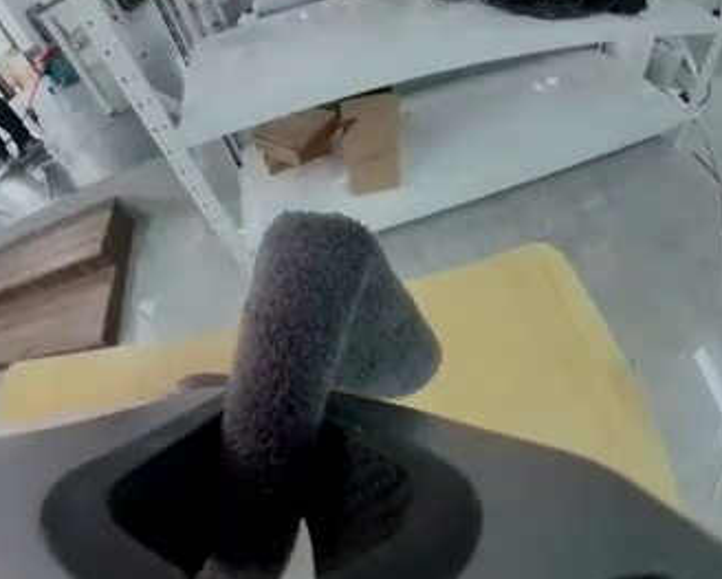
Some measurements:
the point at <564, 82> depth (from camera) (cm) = 125.4
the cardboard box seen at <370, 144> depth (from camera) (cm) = 86.0
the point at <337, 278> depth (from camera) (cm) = 7.9
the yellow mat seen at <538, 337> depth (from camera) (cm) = 24.0
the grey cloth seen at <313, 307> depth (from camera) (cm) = 7.6
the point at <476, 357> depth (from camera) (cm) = 24.0
